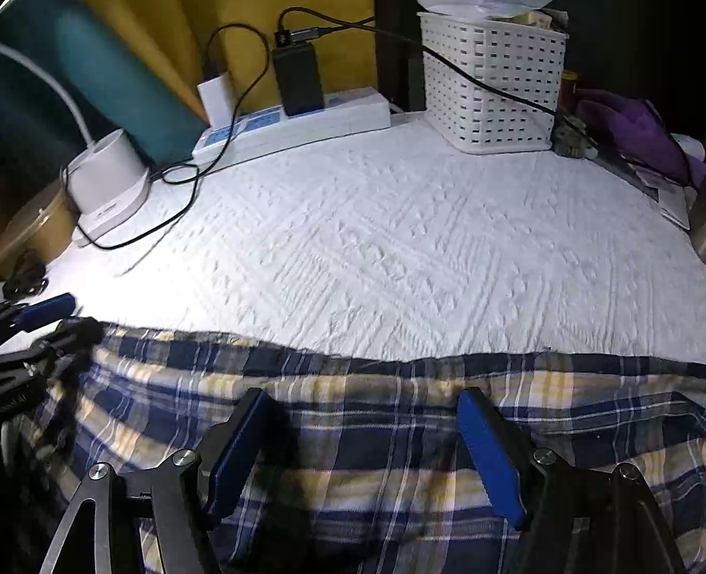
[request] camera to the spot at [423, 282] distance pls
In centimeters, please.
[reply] 15.7 cm.
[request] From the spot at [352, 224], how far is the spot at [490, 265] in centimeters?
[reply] 8.4 cm.
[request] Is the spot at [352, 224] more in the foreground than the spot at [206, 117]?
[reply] Yes.
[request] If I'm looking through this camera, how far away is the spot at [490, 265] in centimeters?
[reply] 15.8 cm.
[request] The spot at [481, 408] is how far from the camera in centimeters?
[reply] 9.2 cm.
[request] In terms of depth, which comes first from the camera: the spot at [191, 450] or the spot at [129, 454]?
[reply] The spot at [191, 450].
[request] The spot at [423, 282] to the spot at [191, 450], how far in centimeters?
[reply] 12.7 cm.
